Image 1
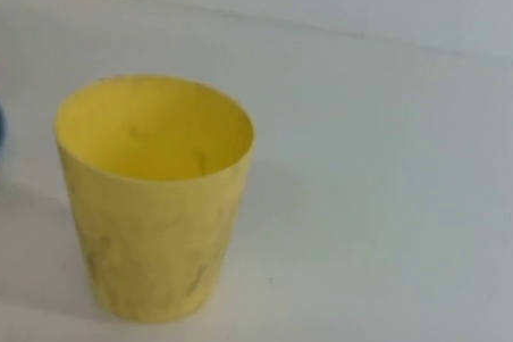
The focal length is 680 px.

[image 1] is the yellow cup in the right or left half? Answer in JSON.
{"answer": "left"}
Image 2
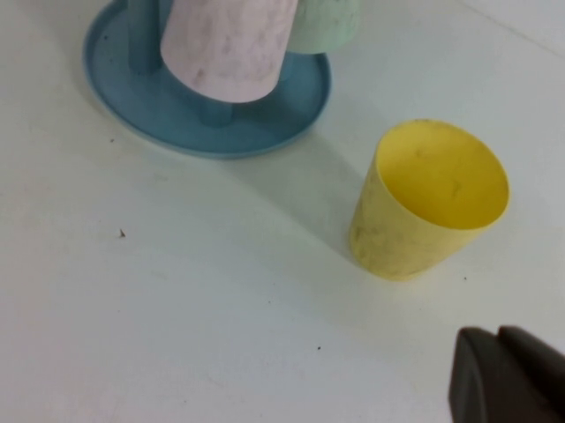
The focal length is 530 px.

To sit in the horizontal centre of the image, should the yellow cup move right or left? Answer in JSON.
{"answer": "left"}
